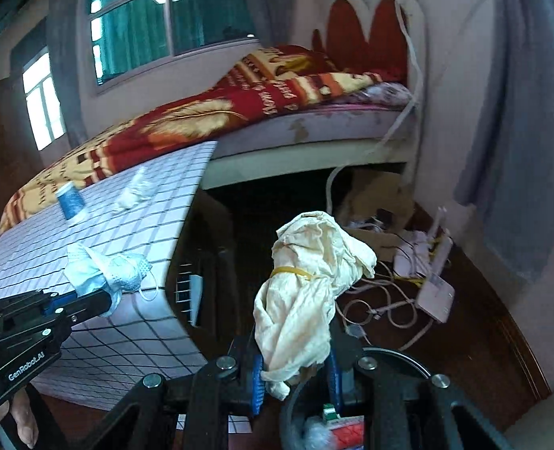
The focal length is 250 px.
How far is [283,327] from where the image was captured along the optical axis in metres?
0.093

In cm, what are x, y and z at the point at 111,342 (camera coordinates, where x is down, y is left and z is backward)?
(14.2, 21.8, -23.5)

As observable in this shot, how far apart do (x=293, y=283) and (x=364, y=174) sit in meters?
0.894

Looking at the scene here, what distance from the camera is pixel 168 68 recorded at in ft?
5.436

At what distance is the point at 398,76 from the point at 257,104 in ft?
1.689

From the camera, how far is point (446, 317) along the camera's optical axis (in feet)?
1.765

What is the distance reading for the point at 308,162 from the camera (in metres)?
0.791

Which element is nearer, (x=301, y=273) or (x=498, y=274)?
(x=301, y=273)

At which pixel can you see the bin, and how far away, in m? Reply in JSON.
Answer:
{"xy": [314, 417], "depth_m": 0.357}

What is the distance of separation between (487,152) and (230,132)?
2.192 ft

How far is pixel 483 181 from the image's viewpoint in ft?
1.307

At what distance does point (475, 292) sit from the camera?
1.855 ft

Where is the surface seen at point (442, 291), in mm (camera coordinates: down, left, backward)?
(186, -496, -592)

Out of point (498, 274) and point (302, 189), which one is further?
point (302, 189)

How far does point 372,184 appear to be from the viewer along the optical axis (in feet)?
2.974

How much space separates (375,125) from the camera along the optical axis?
73.0 centimetres

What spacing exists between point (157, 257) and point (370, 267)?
0.736 feet

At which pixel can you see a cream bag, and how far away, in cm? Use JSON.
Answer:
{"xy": [311, 281], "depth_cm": 11.2}

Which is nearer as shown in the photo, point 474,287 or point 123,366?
point 123,366
